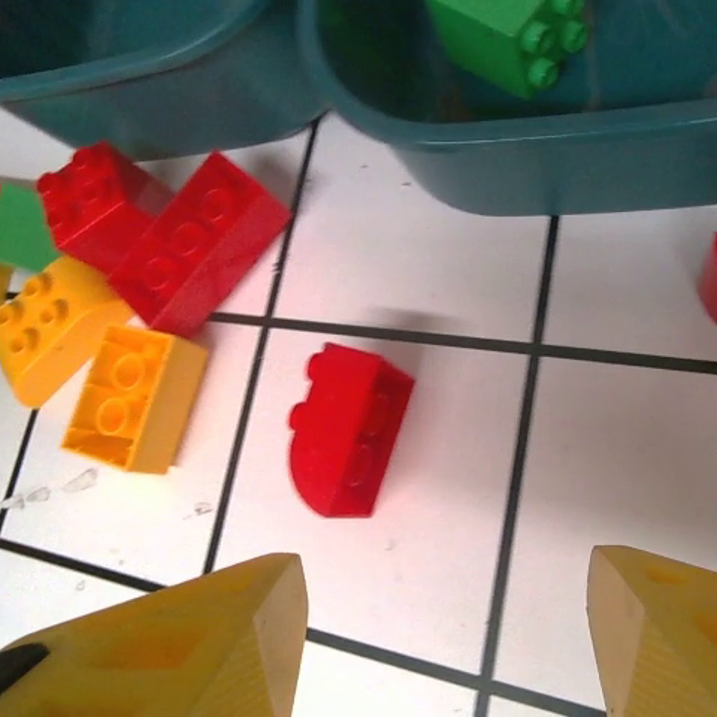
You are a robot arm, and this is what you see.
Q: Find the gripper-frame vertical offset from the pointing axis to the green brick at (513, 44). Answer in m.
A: The TCP, moving up or down in gripper coordinates to center on the green brick at (513, 44), needs to go 0.080 metres up.
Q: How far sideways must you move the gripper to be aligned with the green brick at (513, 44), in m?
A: Measured left/right from the fingertips, the green brick at (513, 44) sits 0.023 metres right.
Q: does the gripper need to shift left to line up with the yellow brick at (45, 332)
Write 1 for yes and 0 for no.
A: 1
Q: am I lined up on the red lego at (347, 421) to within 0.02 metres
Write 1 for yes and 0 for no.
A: 0
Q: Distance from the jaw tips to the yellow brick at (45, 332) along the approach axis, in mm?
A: The gripper's remaining advance to be level with the yellow brick at (45, 332) is 138 millimetres.
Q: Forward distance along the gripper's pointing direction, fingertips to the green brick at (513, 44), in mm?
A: The axial distance from the jaws to the green brick at (513, 44) is 137 millimetres.
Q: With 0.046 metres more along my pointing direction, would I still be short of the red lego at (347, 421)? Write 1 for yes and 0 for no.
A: 1
